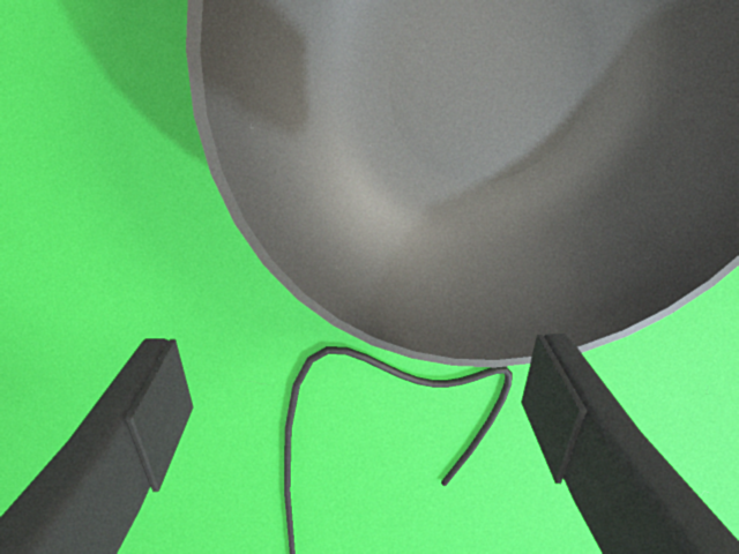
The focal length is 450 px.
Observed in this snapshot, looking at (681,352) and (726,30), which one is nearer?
(726,30)

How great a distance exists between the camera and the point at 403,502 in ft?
0.83

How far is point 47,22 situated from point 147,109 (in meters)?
0.03

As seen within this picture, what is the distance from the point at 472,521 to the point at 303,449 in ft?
0.37

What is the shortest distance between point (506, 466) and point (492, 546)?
0.243ft

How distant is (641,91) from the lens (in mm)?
140

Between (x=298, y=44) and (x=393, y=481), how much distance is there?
8.36 inches

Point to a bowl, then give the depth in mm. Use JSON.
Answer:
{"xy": [476, 162], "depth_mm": 153}

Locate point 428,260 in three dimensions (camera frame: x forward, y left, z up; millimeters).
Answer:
(158, -21, 6)

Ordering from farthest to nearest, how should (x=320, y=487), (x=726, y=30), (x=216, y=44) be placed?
1. (x=320, y=487)
2. (x=726, y=30)
3. (x=216, y=44)

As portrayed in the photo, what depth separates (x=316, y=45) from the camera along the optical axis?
12.7 centimetres

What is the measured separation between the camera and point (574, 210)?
0.16 metres

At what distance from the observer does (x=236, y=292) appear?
18.0 cm

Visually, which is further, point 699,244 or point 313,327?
point 313,327

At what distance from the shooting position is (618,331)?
139 millimetres

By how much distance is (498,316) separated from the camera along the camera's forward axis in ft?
0.51

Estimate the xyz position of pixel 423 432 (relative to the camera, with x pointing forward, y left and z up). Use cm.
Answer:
(22.4, -2.6, -7.7)

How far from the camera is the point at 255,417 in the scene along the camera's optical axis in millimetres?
215
